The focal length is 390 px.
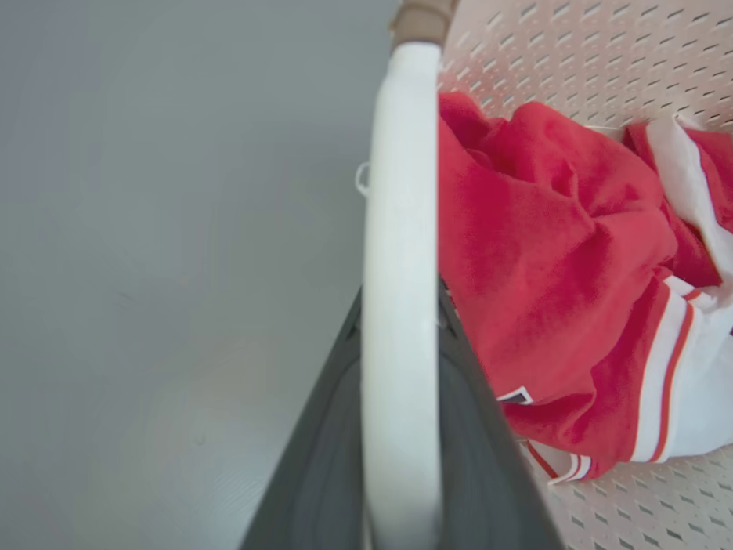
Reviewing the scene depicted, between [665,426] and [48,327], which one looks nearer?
[665,426]

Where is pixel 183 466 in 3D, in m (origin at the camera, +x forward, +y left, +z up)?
(0.248, 0.115, -0.121)

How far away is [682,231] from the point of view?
0.578 feet

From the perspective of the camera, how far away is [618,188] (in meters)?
0.14

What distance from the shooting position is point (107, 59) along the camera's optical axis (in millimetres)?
259

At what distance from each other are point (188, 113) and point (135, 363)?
16.8 cm

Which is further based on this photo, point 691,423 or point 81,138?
point 81,138

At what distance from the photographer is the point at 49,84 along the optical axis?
25.1 cm

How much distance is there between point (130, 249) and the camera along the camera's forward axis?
252 mm

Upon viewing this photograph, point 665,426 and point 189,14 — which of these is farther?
point 189,14

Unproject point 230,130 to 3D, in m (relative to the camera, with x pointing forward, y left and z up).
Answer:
(0.263, 0.092, 0.099)

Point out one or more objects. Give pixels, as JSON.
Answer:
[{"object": "white side handle", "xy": [396, 227]}]

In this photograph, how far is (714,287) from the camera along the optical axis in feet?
0.57

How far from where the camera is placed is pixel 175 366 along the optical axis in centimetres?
25.2

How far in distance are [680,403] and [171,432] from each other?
28.5 cm

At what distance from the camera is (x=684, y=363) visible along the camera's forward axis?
0.528 feet

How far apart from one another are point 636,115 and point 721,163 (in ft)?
0.17

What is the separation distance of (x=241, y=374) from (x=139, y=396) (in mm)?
64
